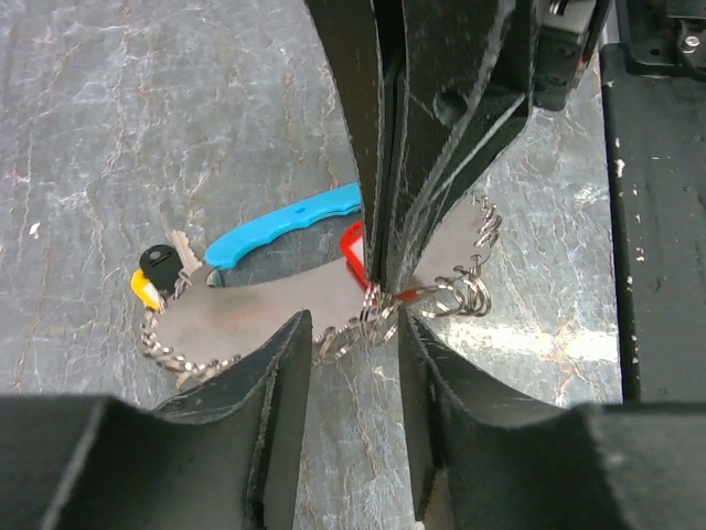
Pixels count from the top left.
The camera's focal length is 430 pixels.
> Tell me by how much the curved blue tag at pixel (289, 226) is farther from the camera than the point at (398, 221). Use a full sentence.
The depth of the curved blue tag at pixel (289, 226) minus the depth of the point at (398, 221) comes out to 11.7 cm.
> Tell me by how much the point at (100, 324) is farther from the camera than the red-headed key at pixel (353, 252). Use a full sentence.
The depth of the point at (100, 324) minus the depth of the red-headed key at pixel (353, 252) comes out to 5.2 cm.
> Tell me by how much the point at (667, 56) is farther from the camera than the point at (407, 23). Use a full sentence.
The depth of the point at (667, 56) minus the depth of the point at (407, 23) comes out to 19.0 cm.
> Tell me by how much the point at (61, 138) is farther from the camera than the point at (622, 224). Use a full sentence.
The depth of the point at (61, 138) minus the depth of the point at (622, 224) comes out to 4.6 cm.
